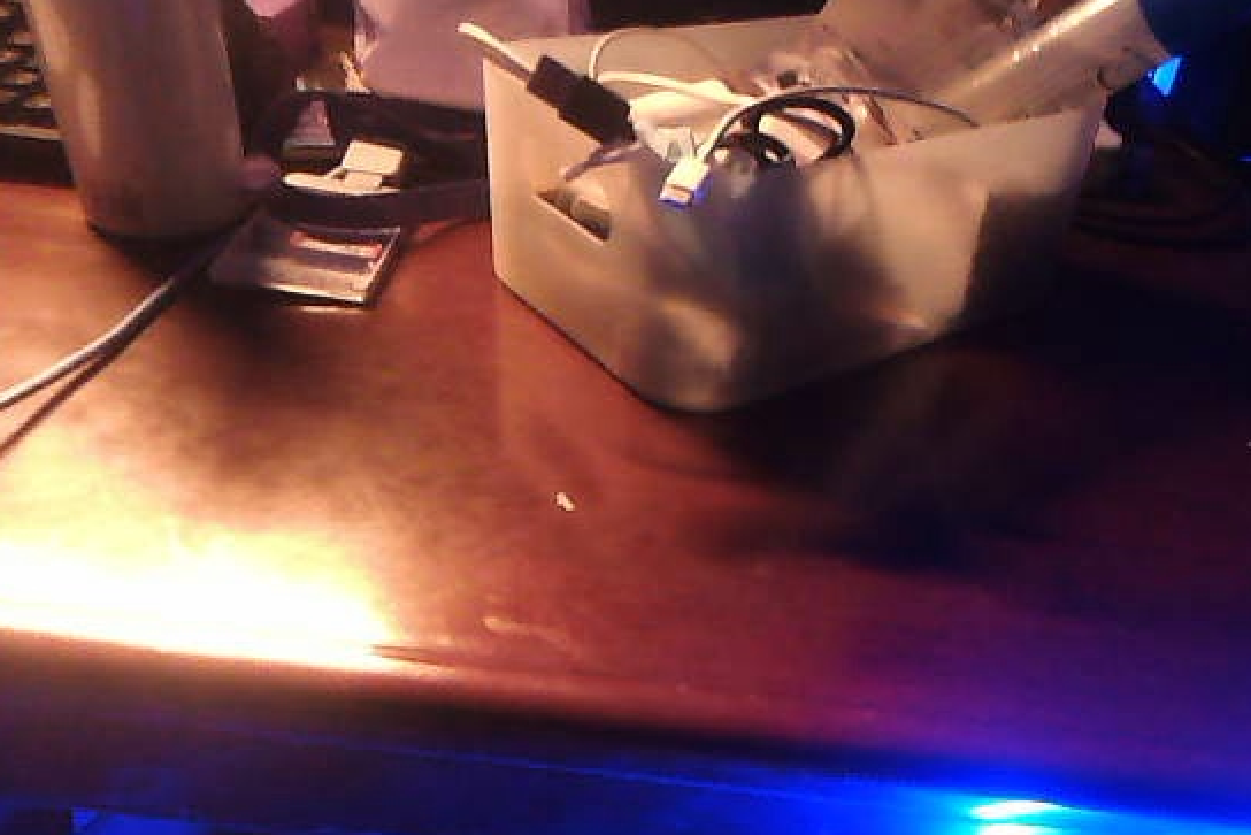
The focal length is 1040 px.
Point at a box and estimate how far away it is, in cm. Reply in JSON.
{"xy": [801, 274], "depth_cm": 35.4}
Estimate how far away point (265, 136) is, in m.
0.506
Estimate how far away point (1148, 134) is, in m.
0.665
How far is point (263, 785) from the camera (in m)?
0.271
